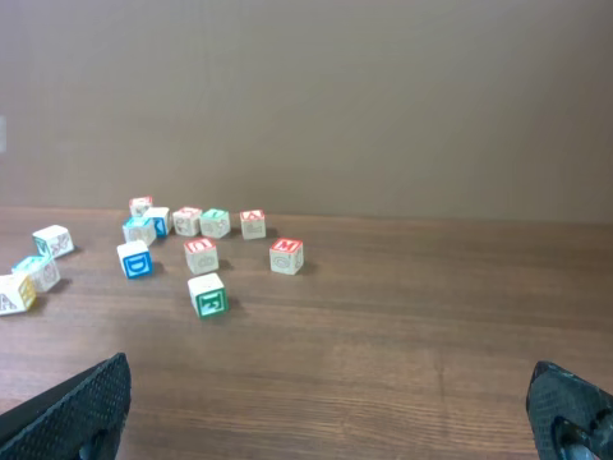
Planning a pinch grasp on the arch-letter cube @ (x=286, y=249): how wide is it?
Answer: ~39mm
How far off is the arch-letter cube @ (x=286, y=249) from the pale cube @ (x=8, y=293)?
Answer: ~282mm
